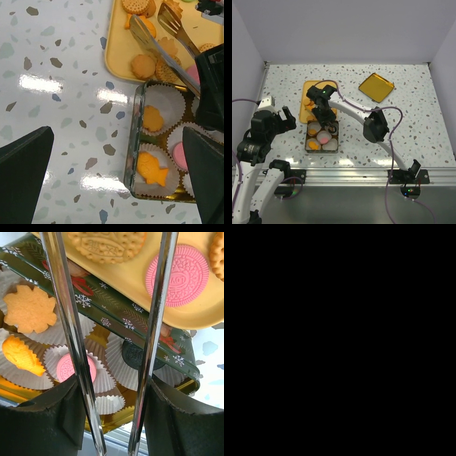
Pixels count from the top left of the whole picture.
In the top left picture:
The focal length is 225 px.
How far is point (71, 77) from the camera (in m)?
0.356
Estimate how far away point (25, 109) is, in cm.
33.3
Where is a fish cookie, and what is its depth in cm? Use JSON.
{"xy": [152, 169], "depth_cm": 34.2}
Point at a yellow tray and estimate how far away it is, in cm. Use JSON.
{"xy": [114, 40], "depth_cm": 37.9}
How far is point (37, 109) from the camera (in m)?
0.337
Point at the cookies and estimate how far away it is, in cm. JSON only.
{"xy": [136, 0], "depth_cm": 38.1}
